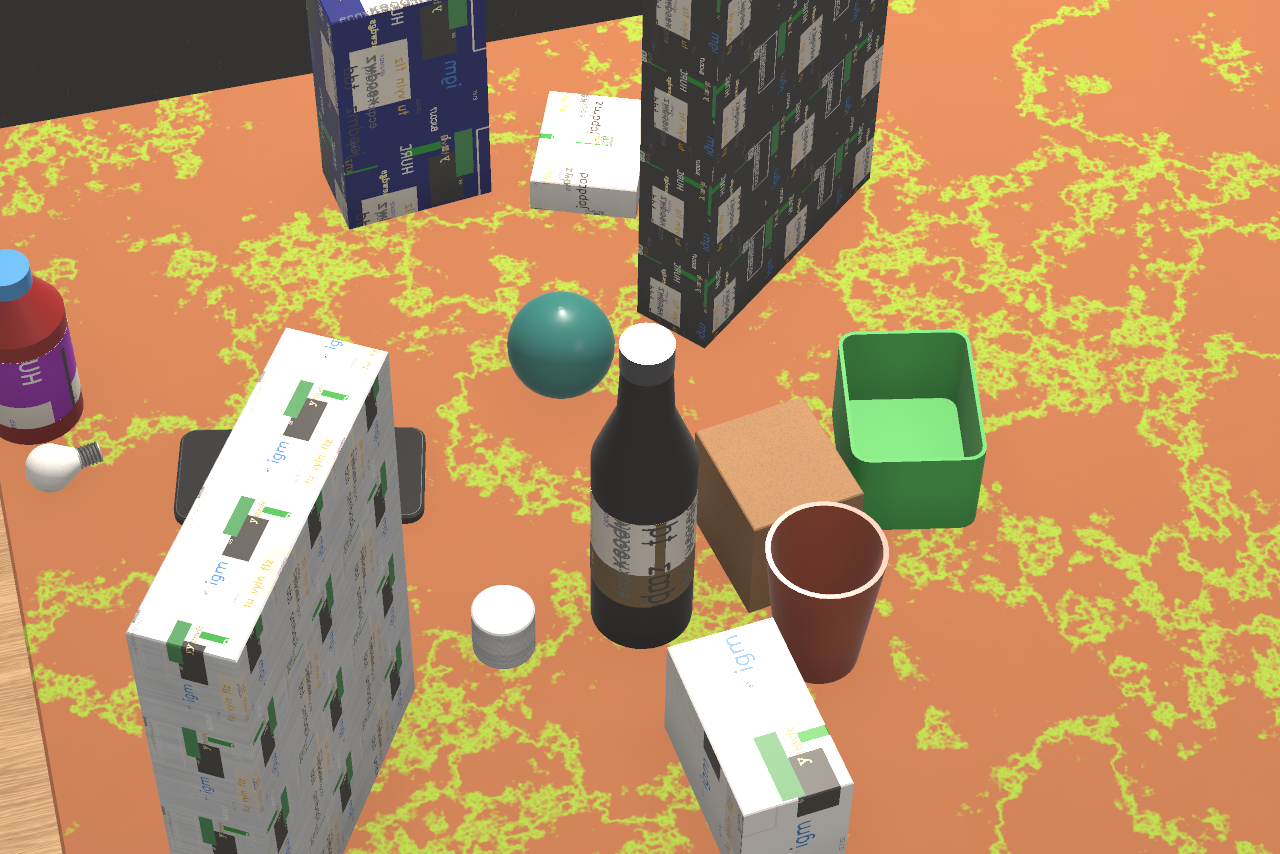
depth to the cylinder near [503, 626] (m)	1.64
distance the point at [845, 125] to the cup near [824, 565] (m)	0.33
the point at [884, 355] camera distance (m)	1.77
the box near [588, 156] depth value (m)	1.90
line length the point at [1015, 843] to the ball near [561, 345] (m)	0.41
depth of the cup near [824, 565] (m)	1.66
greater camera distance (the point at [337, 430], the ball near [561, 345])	ball near [561, 345]
